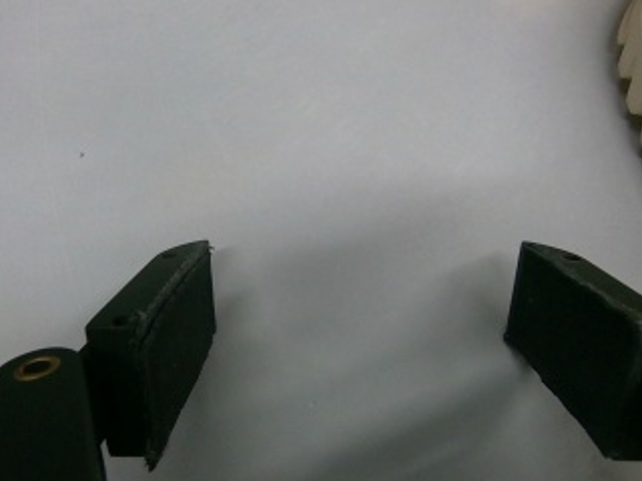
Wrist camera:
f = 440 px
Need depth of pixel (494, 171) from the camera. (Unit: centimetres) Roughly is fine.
The distance from the camera to pixel (494, 171) is 13 centimetres.
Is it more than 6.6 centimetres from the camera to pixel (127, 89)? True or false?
true
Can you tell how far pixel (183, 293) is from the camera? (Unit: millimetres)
Pixel (183, 293) has a depth from the camera of 76 millimetres.
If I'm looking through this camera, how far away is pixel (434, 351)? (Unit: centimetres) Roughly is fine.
The z-distance from the camera to pixel (434, 351) is 11 centimetres.
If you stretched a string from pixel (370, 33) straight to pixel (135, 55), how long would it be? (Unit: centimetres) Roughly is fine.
The estimated distance from pixel (135, 55) to pixel (370, 33) is 8 centimetres.
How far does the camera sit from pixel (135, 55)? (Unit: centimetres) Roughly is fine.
Pixel (135, 55) appears at a camera distance of 16 centimetres.
